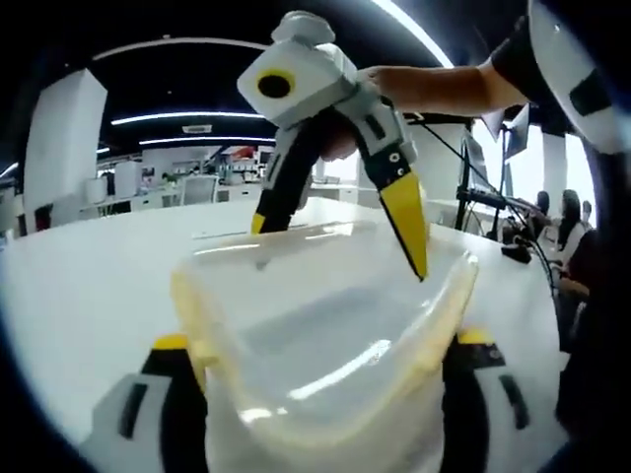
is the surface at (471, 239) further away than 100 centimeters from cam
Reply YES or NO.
NO
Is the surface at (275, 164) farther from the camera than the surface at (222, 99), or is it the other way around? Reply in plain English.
Between the surface at (275, 164) and the surface at (222, 99), the more distant from the lens is the surface at (222, 99).
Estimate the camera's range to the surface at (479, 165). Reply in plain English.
The depth of the surface at (479, 165) is 66.2 centimeters.
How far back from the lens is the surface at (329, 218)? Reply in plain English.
From the viewpoint of this photo, the surface at (329, 218) is 66.7 centimeters away.
